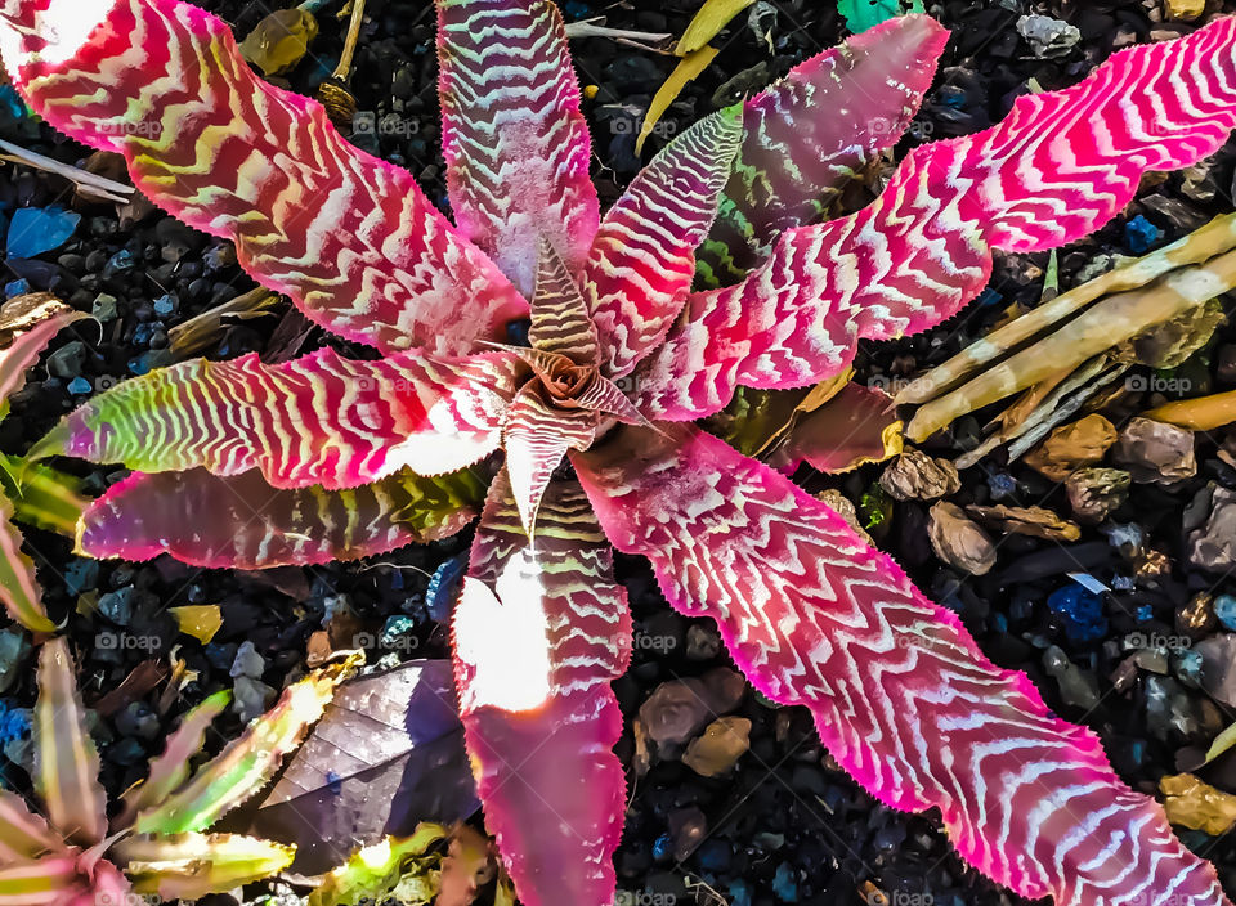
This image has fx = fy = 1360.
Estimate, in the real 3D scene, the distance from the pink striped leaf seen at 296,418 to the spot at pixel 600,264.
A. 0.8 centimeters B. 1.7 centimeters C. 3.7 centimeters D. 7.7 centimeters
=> D
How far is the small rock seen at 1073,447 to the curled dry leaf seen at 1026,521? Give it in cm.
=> 2.1 centimeters
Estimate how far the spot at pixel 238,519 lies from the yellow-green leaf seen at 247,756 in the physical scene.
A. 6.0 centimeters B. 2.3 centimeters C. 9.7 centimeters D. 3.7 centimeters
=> A
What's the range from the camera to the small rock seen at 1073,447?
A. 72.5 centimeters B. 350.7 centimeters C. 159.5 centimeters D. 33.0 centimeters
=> D
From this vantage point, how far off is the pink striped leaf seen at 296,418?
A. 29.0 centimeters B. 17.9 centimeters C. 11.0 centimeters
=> A
